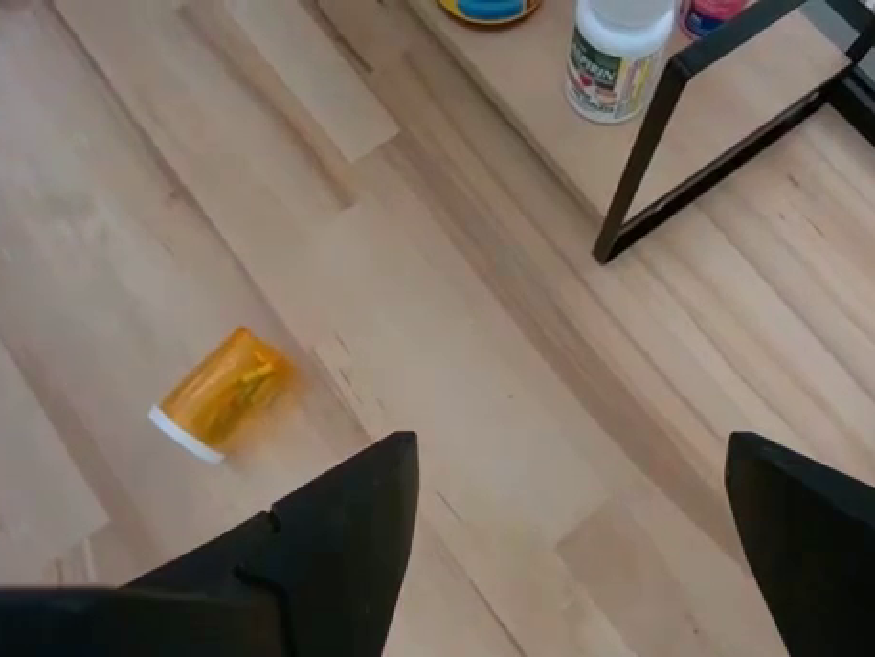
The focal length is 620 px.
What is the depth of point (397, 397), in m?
0.370
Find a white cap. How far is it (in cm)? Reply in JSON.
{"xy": [157, 418], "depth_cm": 31.7}
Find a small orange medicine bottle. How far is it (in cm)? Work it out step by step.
Pixel: (234, 384)
Endpoints: (178, 443), (266, 344)
Size in the image = √((266 − 178)² + (443 − 344)²) = 132 px
Physical size ≈ 6.8 cm
Distance = focal length × physical size ÷ size in the image = 620 × 6.8 ÷ 132 = 31.9 cm
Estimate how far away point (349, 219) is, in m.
0.399
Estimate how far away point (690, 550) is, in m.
0.355
